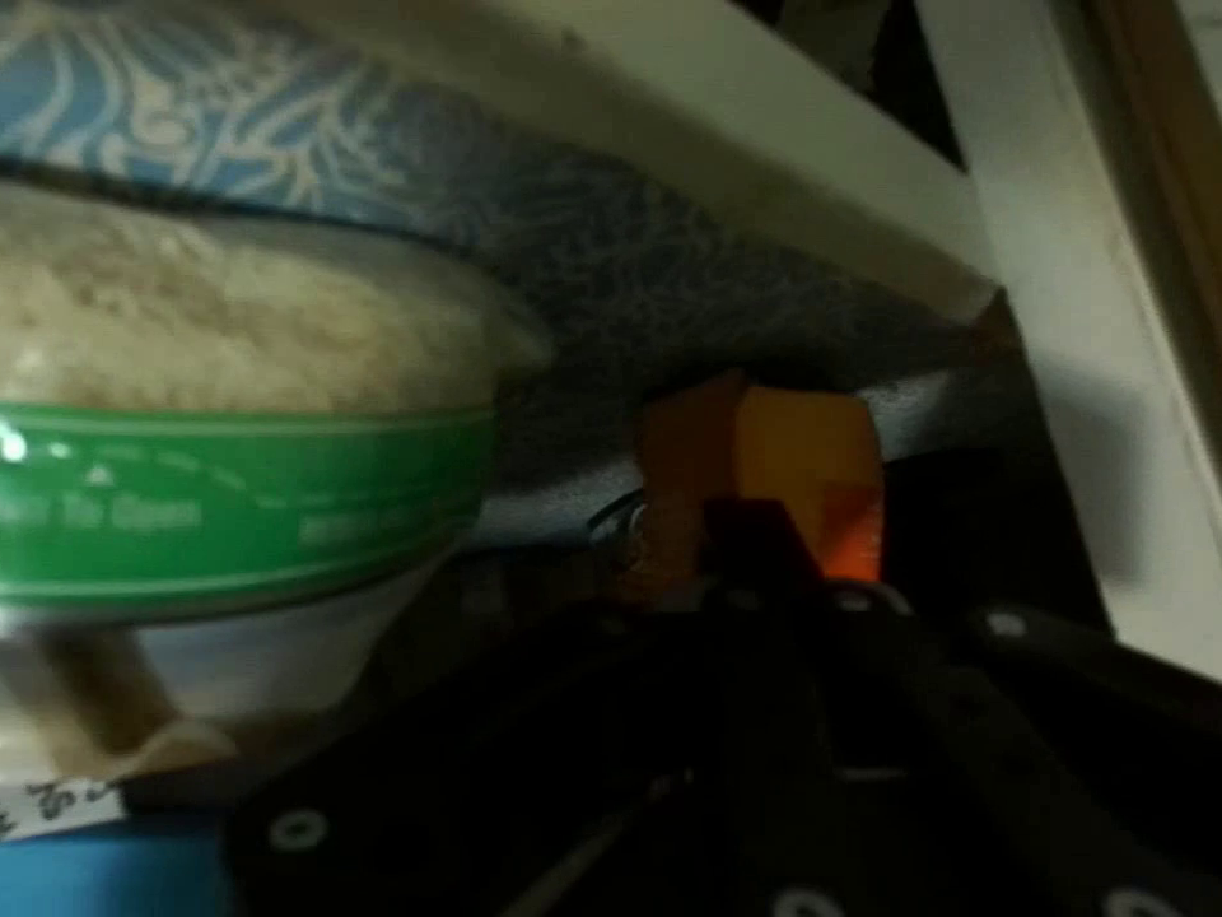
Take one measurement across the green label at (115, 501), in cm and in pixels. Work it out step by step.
True size: about 1.8 cm
Opposite edges: (111, 603), (119, 412)
Apparent size = sqrt((119 - 111)^2 + (603 - 412)^2) = 191 px
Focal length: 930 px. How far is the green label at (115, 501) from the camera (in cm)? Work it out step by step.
Depth = focal length * true size / apparent size = 930 * 1.8 / 191 = 8.8 cm
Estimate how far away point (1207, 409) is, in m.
0.152
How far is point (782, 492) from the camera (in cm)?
17.1
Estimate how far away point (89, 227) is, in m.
0.085
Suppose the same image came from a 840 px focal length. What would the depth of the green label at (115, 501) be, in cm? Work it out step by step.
Depth = focal length * true size / apparent size = 840 * 1.8 / 191 = 7.9 cm
